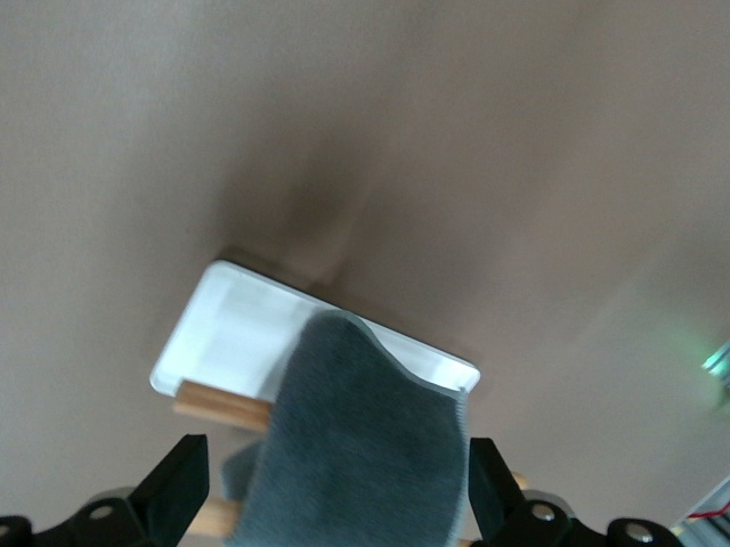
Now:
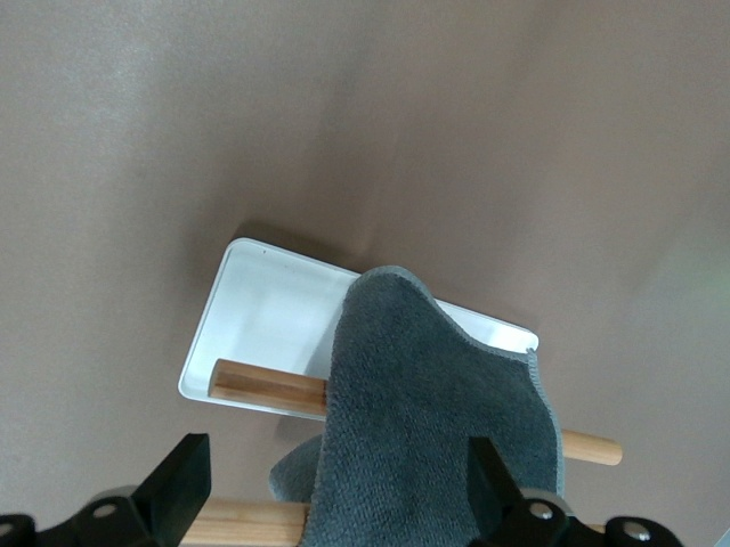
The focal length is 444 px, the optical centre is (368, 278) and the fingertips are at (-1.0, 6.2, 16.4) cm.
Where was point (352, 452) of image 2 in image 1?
[283, 468]
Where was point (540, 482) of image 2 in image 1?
[443, 505]
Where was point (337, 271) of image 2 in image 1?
[302, 298]
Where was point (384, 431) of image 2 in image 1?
[313, 453]
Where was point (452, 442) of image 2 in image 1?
[371, 466]
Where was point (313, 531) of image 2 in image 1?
[243, 529]
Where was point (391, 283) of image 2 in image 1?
[340, 326]
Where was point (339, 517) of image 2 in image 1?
[265, 521]
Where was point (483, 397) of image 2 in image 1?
[405, 429]
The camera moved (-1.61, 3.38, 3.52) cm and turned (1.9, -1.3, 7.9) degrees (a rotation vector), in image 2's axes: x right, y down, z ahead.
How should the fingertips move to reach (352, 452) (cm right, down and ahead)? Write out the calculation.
In image 1: (283, 468)
Lens distortion: small
Without the rotation = (283, 468) rotated by (-1.9, 1.3, -7.9) degrees = (320, 494)
Parallax in y = 494 - 452 = 42 px
Pixels from centre = 494 - 278 = 216 px
Depth = (focal length * move down - pixels from centre * move ahead) / parallax = (444 * 3.38 - 216 * 3.52) / 42 = (1500.72 - 760.32) / 42 = 740.4 / 42 = 17.6 cm
Right of the camera = (x - centre x) * depth / focal length = (352 - 368) * 17.6 / 444 = -0.6 cm
Down from the camera = (y - centre y) * depth / focal length = (452 - 278) * 17.6 / 444 = 6.9 cm
Offset = (right, down, depth) - fingertips = (-0.6, 6.9, 17.6) - (-1.0, 6.2, 16.4) = (0.4, 0.7, 1.2) cm
Between the fingers? maybe
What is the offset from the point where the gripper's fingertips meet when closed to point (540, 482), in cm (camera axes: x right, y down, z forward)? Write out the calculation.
In image 1: (443, 505)
Lens distortion: small
Without the rotation = (443, 505) rotated by (-1.9, 1.3, -7.9) degrees = (487, 511)
Parallax in x = 487 - 540 = -53 px
Pixels from centre = 487 - 368 = 119 px
Depth = (focal length * move right - pixels from centre * move ahead) / parallax = (444 * (-1.61) - 119 * 3.52) / (-53) = (-714.84 - 418.88) / (-53) = -1133.72 / (-53) = 21.4 cm
Right of the camera = (x - centre x) * depth / focal length = (540 - 368) * 21.4 / 444 = 8.3 cm
Down from the camera = (y - centre y) * depth / focal length = (482 - 278) * 21.4 / 444 = 9.8 cm
Offset = (right, down, depth) - fingertips = (8.3, 9.8, 21.4) - (-1.0, 6.2, 16.4) = (9.3, 3.6, 5.0) cm
Between the fingers? no
